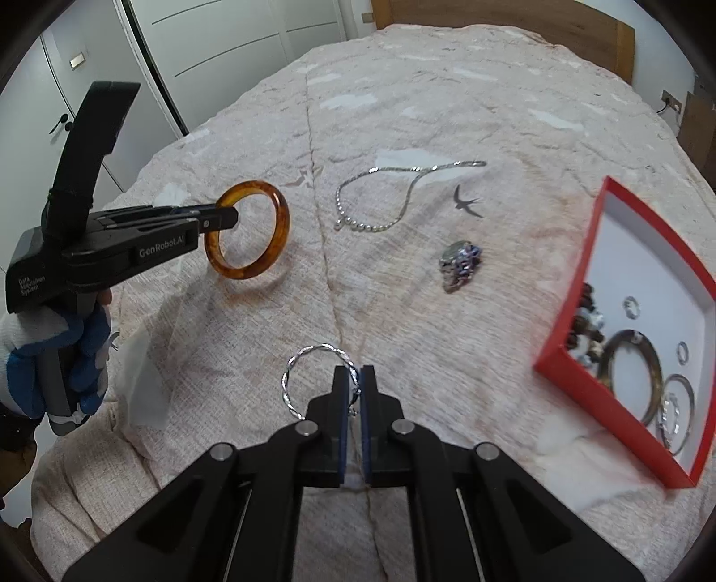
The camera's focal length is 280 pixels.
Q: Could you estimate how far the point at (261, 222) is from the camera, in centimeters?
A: 24.5
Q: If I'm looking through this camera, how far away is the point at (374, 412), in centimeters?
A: 8.7
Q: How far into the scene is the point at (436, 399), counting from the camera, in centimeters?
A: 14.4
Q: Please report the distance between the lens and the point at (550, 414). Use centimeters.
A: 11.9
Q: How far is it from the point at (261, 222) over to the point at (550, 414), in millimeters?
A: 276
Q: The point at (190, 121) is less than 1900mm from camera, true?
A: yes
